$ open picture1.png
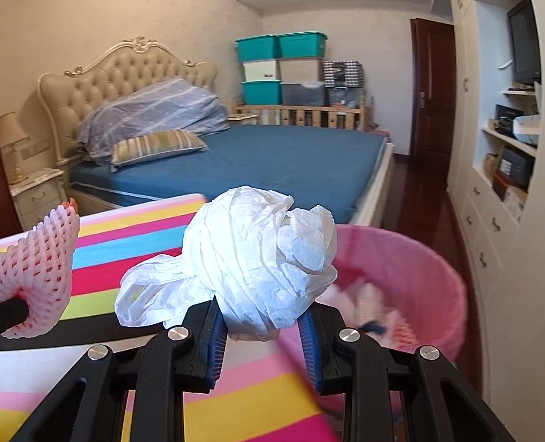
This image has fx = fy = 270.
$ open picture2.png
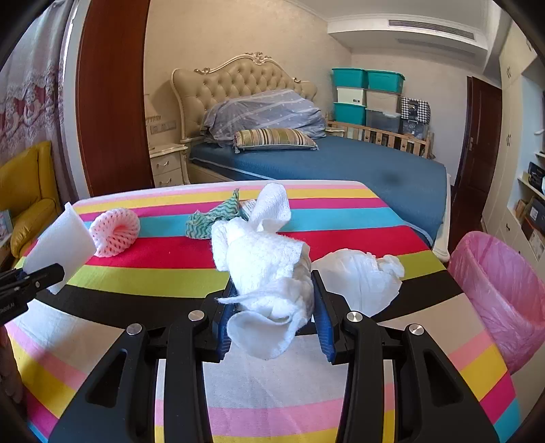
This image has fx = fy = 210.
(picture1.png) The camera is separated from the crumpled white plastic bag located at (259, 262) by 0.1 metres.
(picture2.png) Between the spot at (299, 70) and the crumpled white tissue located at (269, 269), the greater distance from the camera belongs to the spot at (299, 70).
